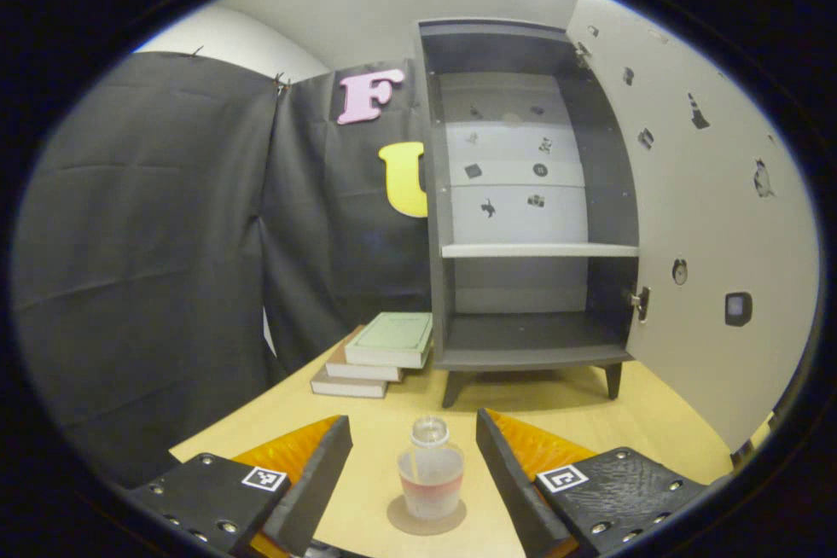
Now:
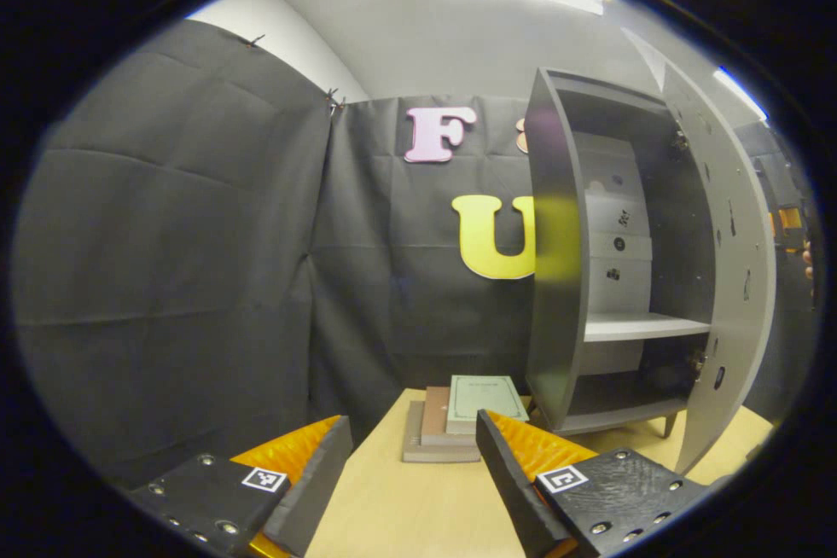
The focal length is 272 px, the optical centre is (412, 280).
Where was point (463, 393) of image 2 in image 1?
[378, 327]
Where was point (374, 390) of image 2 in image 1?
[322, 333]
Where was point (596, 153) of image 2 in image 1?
[508, 88]
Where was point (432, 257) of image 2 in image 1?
[363, 203]
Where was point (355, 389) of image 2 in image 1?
[306, 334]
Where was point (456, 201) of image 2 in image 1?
[383, 151]
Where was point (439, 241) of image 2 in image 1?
[369, 188]
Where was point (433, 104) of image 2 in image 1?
[366, 71]
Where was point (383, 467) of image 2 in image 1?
[293, 397]
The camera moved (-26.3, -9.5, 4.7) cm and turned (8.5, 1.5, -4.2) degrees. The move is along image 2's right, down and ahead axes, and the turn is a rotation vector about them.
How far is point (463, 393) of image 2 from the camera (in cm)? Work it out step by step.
Same point in image 1: (378, 327)
Lens distortion: too large to triangulate
Depth by eye ~ 65.0 cm
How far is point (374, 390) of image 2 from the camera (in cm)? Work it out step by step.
Same point in image 1: (322, 333)
Lens distortion: too large to triangulate
Depth by eye ~ 98.4 cm
